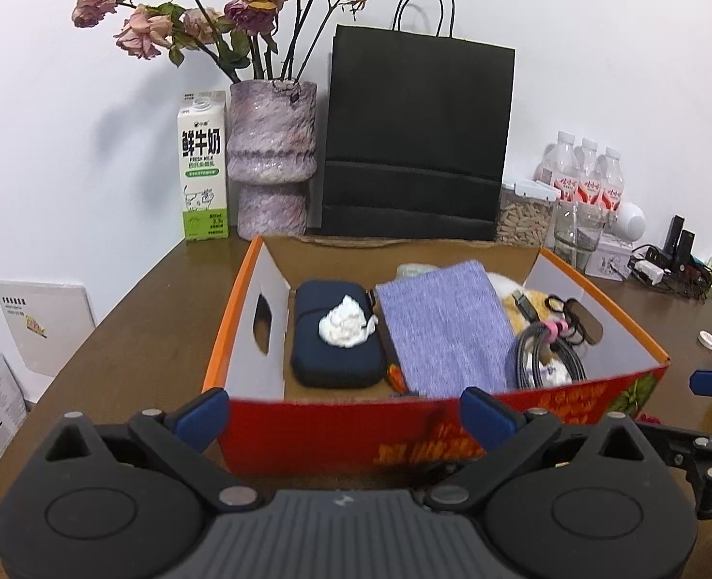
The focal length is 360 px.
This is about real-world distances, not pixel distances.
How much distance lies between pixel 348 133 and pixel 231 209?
235 millimetres

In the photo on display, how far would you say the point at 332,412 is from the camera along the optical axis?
16.5 centimetres

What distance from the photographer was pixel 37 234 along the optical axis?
0.61 meters

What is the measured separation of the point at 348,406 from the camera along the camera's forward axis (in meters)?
0.16

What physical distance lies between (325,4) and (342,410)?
23.32 inches

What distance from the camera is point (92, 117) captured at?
0.51 m

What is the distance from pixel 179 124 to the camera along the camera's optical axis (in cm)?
44.7

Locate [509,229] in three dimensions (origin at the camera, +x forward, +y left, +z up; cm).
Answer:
(52.7, -24.1, 9.4)

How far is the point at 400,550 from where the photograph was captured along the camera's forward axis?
0.148ft

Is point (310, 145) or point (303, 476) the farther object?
point (310, 145)

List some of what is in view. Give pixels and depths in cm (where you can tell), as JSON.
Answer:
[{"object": "navy pouch", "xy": [336, 359], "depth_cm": 26.3}, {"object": "black paper bag", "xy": [416, 141], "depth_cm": 46.6}, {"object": "coiled black cable", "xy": [548, 352]}, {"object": "milk carton", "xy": [202, 170], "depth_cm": 48.9}, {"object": "purple notebook", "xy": [445, 330], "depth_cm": 27.9}, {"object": "white crumpled tissue", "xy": [345, 322], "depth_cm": 26.6}]

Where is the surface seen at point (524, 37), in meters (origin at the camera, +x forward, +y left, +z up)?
(0.466, -0.296, 0.440)

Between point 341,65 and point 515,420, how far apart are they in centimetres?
47.3

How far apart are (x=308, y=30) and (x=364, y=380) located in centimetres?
53.4

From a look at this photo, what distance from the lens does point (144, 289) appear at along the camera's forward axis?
0.39 m

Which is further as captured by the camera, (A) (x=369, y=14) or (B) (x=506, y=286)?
(A) (x=369, y=14)

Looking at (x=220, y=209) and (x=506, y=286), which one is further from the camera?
(x=220, y=209)

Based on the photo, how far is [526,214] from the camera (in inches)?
20.21
